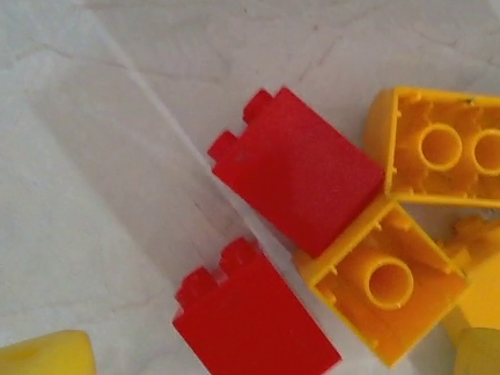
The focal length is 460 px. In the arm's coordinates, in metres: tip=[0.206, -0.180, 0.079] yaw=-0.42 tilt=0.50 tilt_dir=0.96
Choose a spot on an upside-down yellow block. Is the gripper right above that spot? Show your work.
Upside-down yellow block: pixel (383, 279)
Spot straight below the gripper: (261, 313)
Offset right in the picture: about 0.034 m
Offset up in the picture: about 0.010 m
Picture right, in the arm's axes = (cos(yaw), sin(yaw)) = (cos(-0.42), sin(-0.42)) = (0.913, -0.408)
Picture up, in the arm's axes = (-sin(yaw), cos(yaw)) = (0.408, 0.913)
Move = offset right * picture right + offset up * picture up = 0.034 * (0.913, -0.408) + 0.010 * (0.408, 0.913) = (0.035, -0.005) m
New position = tip + move = (0.206, -0.180) + (0.035, -0.005) = (0.241, -0.185) m
Length of the move = sqrt(0.035^2 + (-0.005)^2) = 0.035 m
Lined up (within 0.02 m)? 0.035 >= 0.02, so no
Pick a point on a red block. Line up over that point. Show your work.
Red block: pixel (254, 331)
Spot straight below the gripper: (261, 313)
Offset right in the picture: about -0.001 m
Offset up in the picture: about -0.005 m
Picture right, in the arm's axes = (cos(yaw), sin(yaw)) = (cos(-0.42), sin(-0.42)) = (0.913, -0.408)
Picture up, in the arm's axes = (-sin(yaw), cos(yaw)) = (0.408, 0.913)
Move = offset right * picture right + offset up * picture up = -0.001 * (0.913, -0.408) + (-0.005) * (0.408, 0.913) = (-0.003, -0.004) m
New position = tip + move = (0.206, -0.180) + (-0.003, -0.004) = (0.203, -0.184) m
Length of the move = sqrt((-0.003)^2 + (-0.004)^2) = 0.005 m
Lined up before moving (within 0.02 m)? 0.005 < 0.02, so yes
